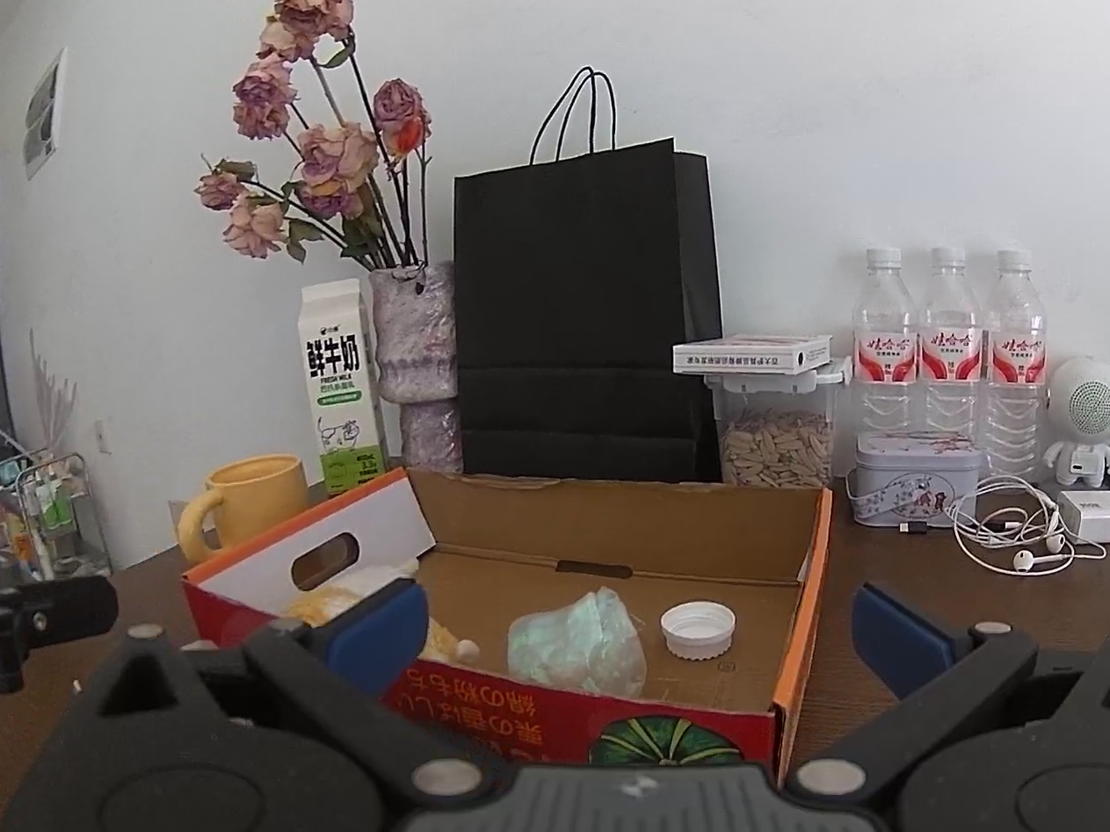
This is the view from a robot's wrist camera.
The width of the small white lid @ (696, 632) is 1.6 inches.
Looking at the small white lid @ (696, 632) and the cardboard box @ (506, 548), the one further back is the cardboard box.
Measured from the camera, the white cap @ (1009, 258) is 20.2 inches away.
